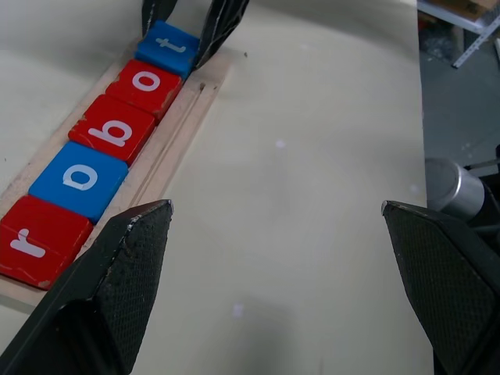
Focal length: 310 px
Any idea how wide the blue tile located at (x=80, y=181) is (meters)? 0.032m.
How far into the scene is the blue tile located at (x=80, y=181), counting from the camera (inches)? 5.3in.
